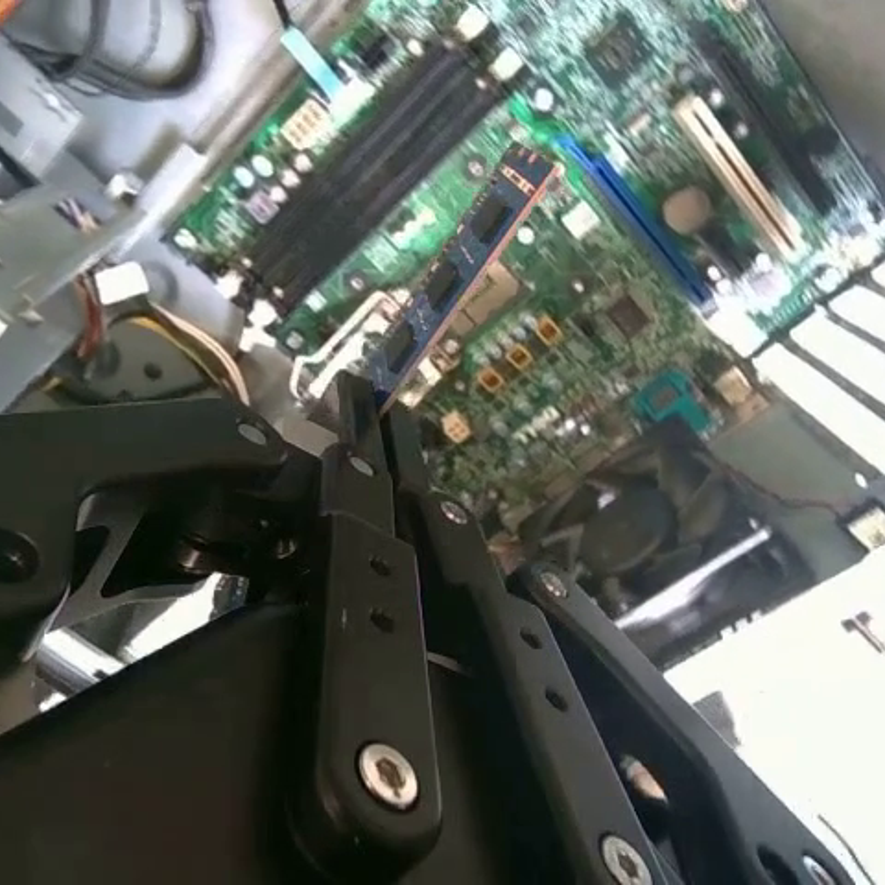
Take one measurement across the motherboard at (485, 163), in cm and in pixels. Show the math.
Real size ≈ 25.1 cm
Opposite edges: (344, 36), (749, 399)
Size in pixels = √((749 − 344)² + (399 − 36)²) = 544 px
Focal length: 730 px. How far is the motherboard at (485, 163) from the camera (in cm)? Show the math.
Distance from the camera = focal length × real size ÷ size in pixels = 730 × 25.1 ÷ 544 = 33.7 cm
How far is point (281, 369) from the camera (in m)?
0.389
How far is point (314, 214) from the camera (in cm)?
33.5
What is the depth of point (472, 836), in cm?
6.8
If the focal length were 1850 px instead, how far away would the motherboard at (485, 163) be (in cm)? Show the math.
Distance from the camera = focal length × real size ÷ size in pixels = 1850 × 25.1 ÷ 544 = 85.4 cm
